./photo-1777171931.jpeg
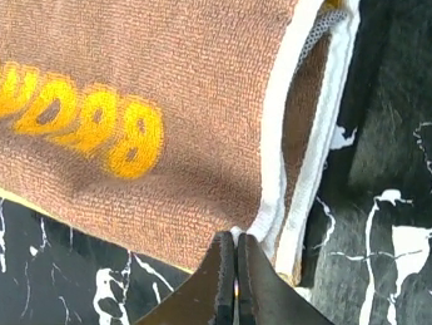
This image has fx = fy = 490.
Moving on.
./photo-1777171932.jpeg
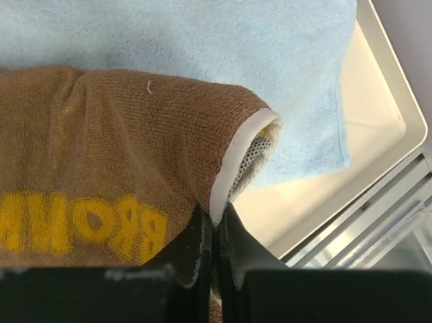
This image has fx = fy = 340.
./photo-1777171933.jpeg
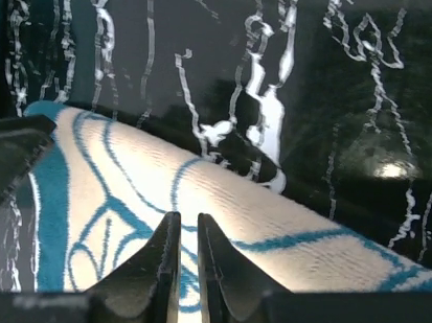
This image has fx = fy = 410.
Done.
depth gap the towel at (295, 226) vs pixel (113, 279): 6 cm
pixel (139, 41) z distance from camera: 23 cm
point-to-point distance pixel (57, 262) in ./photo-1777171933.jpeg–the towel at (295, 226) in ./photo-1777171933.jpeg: 23 cm
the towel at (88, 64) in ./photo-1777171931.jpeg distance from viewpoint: 20 cm
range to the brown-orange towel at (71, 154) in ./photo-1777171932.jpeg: 18 cm
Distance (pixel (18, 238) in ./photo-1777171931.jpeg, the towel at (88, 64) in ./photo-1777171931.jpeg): 14 cm
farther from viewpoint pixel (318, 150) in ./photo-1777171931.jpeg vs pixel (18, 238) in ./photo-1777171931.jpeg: pixel (18, 238) in ./photo-1777171931.jpeg
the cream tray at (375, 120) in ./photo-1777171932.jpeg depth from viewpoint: 35 cm
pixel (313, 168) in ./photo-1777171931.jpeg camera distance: 18 cm
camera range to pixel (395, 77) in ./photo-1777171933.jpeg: 14 cm
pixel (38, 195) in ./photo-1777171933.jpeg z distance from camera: 32 cm
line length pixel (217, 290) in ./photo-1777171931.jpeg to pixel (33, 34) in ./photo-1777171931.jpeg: 16 cm
